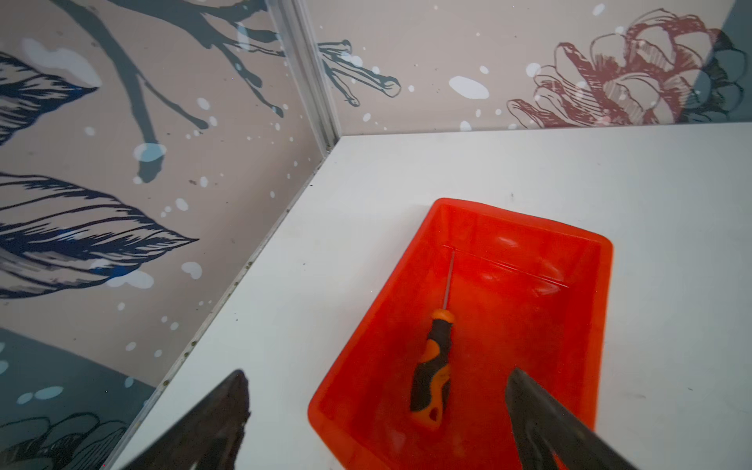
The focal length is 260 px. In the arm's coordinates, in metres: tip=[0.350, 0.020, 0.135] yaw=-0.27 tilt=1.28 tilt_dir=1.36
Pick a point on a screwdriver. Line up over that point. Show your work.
Screwdriver: pixel (429, 394)
Going straight down, the gripper lands at: (407, 448)
Error right in the image ≈ 0.019 m
Error up in the image ≈ 0.021 m
Image right, in the arm's axes = (cos(yaw), sin(yaw)) = (cos(-0.27), sin(-0.27)) = (0.964, -0.267)
Image up, in the arm's axes = (-sin(yaw), cos(yaw)) = (0.267, 0.964)
Move = error right × image right + error up × image up = 0.019 × (0.964, -0.267) + 0.021 × (0.267, 0.964) = (0.024, 0.015) m
New position = tip + move = (0.350, 0.020) + (0.024, 0.015) = (0.374, 0.035) m
Distance to move = √(0.024² + 0.015²) = 0.028 m
Lined up before moving (within 0.02 m)? 0.028 ≥ 0.02, so no
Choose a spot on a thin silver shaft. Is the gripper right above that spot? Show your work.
Thin silver shaft: pixel (450, 268)
Going straight down, the gripper lands at: (407, 448)
Error right in the image ≈ 0.057 m
Error up in the image ≈ 0.131 m
Image right, in the arm's axes = (cos(yaw), sin(yaw)) = (cos(-0.27), sin(-0.27)) = (0.964, -0.267)
Image up, in the arm's axes = (-sin(yaw), cos(yaw)) = (0.267, 0.964)
Move = error right × image right + error up × image up = 0.057 × (0.964, -0.267) + 0.131 × (0.267, 0.964) = (0.090, 0.111) m
New position = tip + move = (0.350, 0.020) + (0.090, 0.111) = (0.440, 0.131) m
Distance to move = √(0.090² + 0.111²) = 0.143 m
Lined up (within 0.02 m)? 0.143 ≥ 0.02, so no
